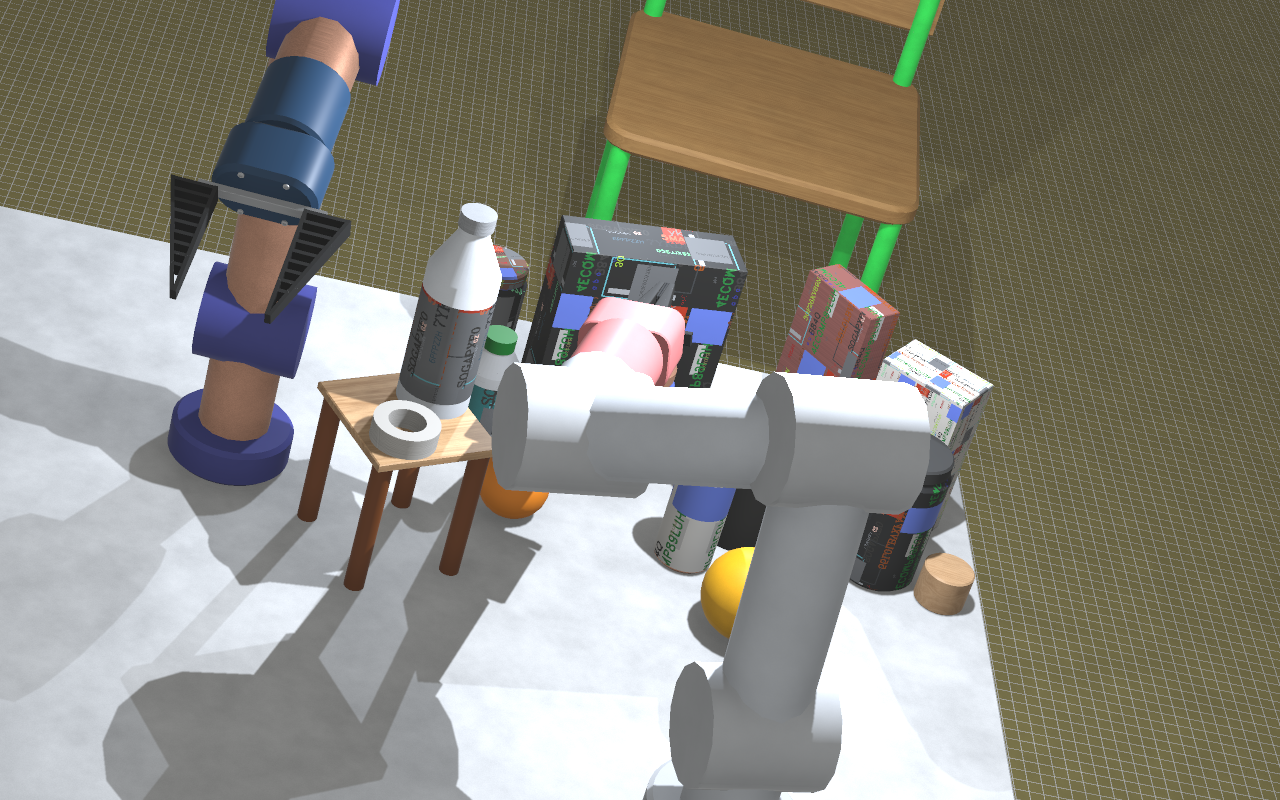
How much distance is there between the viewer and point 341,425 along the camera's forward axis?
237.4 centimetres

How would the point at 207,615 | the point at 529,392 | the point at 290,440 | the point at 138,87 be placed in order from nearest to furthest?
the point at 529,392, the point at 207,615, the point at 290,440, the point at 138,87

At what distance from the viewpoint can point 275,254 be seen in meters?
2.155

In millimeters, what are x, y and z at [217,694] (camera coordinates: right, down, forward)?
(-328, 229, 2037)

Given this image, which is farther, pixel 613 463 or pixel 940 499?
pixel 940 499

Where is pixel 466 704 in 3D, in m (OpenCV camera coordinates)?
(-0.139, 0.244, 2.102)

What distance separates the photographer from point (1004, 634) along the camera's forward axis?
11.742 ft

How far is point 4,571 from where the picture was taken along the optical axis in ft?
6.863

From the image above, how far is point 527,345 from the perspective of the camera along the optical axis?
2.437 metres

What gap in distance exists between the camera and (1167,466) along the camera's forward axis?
4056 mm

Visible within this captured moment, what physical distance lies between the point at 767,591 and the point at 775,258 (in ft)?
7.919

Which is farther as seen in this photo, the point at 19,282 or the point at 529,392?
the point at 19,282

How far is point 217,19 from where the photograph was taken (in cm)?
447.4

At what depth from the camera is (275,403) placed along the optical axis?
2.376m

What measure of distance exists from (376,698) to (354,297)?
1.927 ft

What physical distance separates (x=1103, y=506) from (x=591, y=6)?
5.063ft

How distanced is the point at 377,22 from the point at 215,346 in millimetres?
349

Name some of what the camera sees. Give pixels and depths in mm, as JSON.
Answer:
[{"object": "cylinder", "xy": [944, 583], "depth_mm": 2349}]
